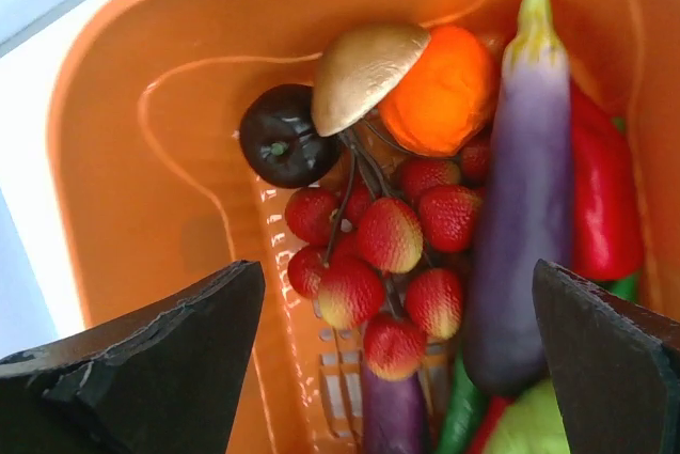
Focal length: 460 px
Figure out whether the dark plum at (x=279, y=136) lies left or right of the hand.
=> Left
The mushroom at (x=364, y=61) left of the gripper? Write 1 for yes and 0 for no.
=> 1
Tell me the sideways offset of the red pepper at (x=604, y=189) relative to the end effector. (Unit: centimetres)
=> 10.4 centimetres to the right
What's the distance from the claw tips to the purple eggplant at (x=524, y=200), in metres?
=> ~0.090 metres
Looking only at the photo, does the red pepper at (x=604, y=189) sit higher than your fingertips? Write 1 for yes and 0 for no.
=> 1
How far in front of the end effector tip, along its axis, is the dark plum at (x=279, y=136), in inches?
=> ~5.0 inches
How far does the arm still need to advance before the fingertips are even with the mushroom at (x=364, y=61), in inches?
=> ~4.4 inches
